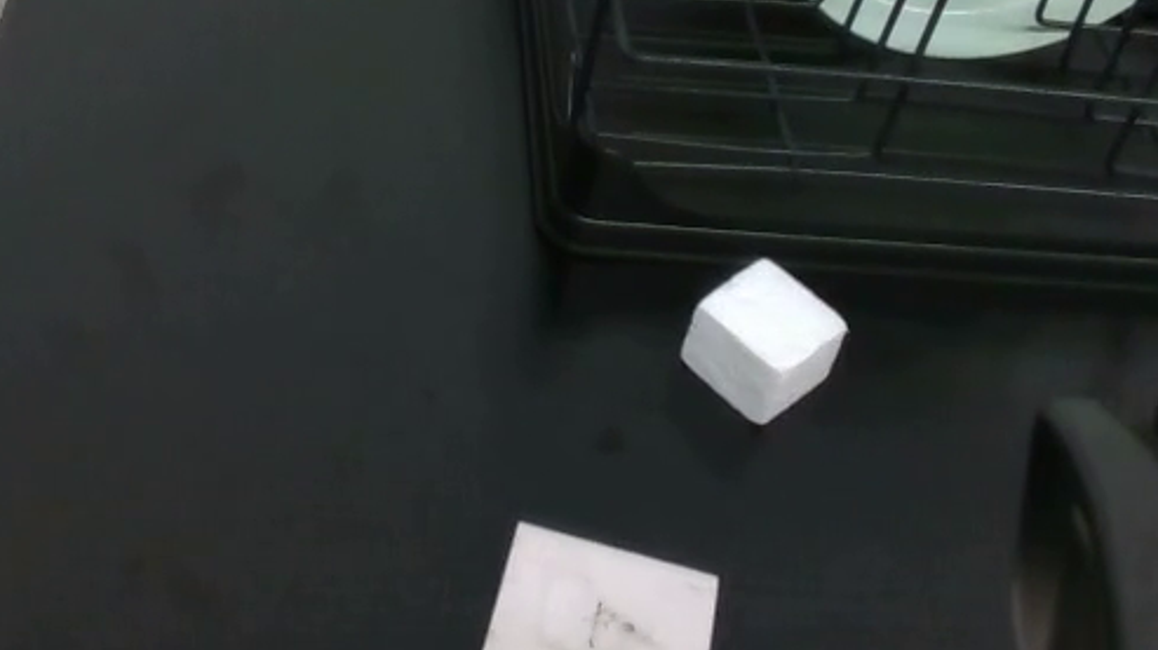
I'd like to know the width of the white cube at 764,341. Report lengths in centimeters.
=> Around 4.4 centimeters, I'd say.
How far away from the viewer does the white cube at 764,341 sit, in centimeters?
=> Approximately 43.7 centimeters.
